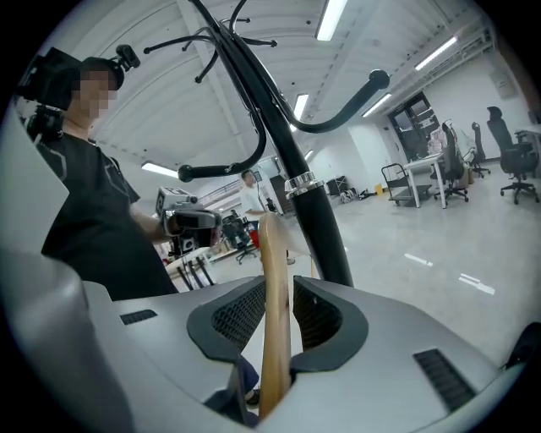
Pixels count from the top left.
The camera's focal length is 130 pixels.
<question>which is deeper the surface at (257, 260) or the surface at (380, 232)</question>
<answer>The surface at (257, 260).</answer>
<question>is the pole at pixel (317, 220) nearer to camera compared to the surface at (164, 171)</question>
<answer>Yes.</answer>
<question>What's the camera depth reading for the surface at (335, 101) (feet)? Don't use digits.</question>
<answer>Seven feet.</answer>
